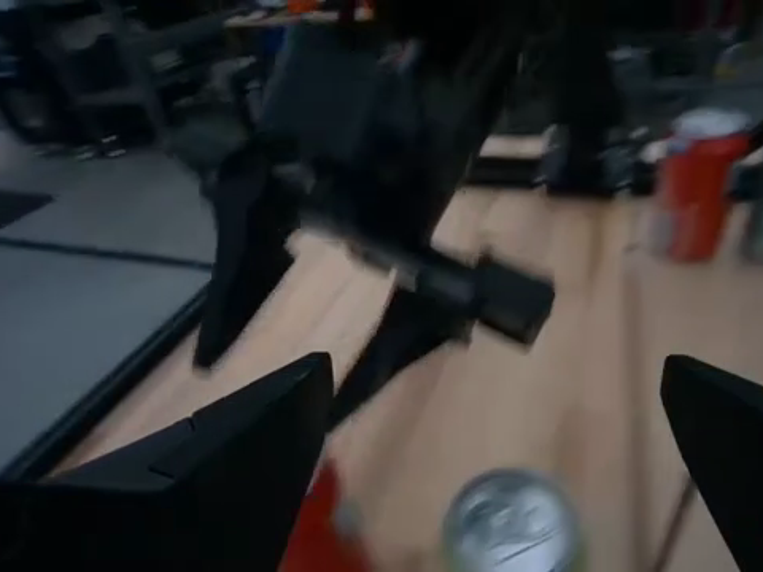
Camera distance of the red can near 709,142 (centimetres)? 41.5
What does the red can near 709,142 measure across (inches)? 2.3
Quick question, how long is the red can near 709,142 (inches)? 5.4
